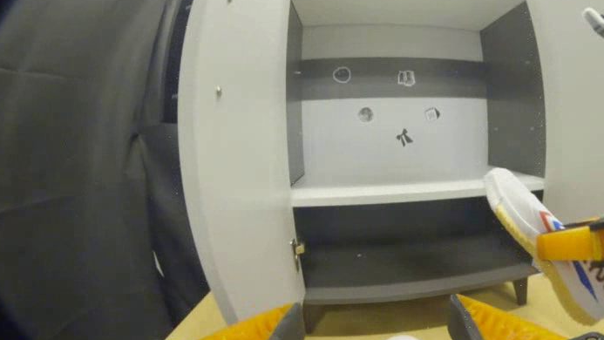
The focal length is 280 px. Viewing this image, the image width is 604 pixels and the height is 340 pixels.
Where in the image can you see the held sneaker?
(520, 206)

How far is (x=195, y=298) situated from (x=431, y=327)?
0.773 m

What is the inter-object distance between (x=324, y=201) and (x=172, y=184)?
541 millimetres

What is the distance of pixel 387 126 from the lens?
635 mm

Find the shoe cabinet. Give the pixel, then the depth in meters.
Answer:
[402,65], 0.599 meters

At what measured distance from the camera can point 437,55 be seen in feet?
1.901

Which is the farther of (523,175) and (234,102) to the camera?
(523,175)

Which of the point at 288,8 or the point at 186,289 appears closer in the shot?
the point at 288,8

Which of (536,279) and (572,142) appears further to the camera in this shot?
(536,279)

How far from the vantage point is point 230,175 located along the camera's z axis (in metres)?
0.237

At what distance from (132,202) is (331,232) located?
0.643 meters

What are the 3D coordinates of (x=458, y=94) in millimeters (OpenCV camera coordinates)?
(381, -218, 592)

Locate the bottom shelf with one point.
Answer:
[410, 266]

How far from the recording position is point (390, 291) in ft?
1.382

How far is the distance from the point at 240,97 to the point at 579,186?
50.2 centimetres

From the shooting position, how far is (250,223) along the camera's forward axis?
10.71 inches

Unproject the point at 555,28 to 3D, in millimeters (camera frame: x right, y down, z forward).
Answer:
(412, -286, 263)

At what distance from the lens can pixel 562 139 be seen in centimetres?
31.1

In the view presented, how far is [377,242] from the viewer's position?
65.2cm

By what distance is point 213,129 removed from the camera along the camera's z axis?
0.207 meters
